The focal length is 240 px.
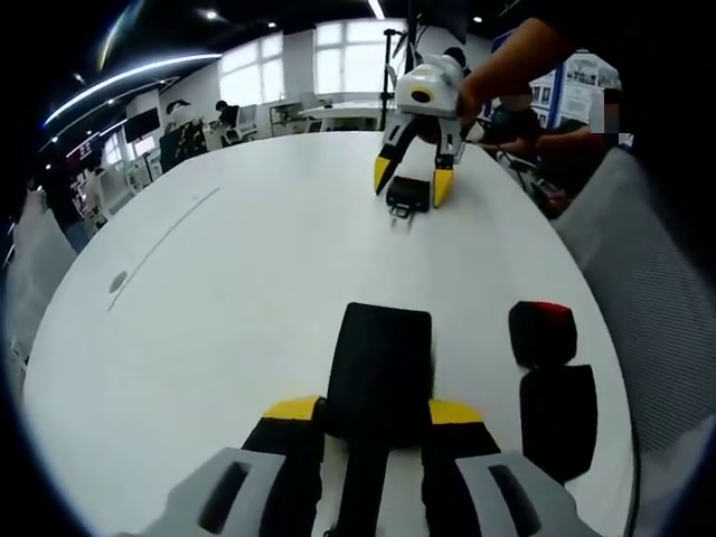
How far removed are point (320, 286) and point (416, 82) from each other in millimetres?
265

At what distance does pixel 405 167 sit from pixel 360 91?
415.1cm

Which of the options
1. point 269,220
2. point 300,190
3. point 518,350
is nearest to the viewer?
point 518,350

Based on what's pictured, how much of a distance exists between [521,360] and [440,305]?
3.10 inches

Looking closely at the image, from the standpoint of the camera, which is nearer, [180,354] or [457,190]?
[180,354]

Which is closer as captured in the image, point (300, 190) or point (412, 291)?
point (412, 291)

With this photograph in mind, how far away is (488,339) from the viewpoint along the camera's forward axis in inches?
6.26

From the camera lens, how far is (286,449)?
6.0 centimetres

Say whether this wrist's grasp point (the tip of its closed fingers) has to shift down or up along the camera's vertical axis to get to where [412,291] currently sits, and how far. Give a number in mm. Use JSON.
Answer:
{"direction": "up", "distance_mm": 51}

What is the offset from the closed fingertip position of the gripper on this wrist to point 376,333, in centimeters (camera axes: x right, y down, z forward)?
(0.2, -3.3, 0.1)

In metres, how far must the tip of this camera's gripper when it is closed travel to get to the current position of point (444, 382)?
0.053

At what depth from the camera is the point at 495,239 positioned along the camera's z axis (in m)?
0.242

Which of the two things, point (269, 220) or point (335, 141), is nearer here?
point (269, 220)

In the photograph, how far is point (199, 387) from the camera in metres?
0.126

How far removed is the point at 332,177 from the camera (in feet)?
1.129

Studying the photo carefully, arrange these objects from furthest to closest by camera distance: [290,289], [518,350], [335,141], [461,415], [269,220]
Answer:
[335,141]
[269,220]
[290,289]
[518,350]
[461,415]

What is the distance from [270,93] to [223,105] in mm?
1163

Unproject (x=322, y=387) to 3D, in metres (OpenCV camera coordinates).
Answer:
(-0.027, 0.065, 0.136)

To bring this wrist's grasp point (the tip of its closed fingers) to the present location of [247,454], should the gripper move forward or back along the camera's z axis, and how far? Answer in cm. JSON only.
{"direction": "back", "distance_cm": 6.4}

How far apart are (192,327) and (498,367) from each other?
0.243m

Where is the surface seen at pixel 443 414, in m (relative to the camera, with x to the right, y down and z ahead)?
(0.032, 0.055, 0.085)

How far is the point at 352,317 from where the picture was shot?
122mm

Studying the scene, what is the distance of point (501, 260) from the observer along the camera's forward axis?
0.719ft

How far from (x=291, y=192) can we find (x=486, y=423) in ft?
1.122

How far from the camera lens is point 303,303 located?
0.179m

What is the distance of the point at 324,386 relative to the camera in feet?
0.447

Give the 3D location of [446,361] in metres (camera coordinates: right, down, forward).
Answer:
(0.055, 0.054, 0.148)
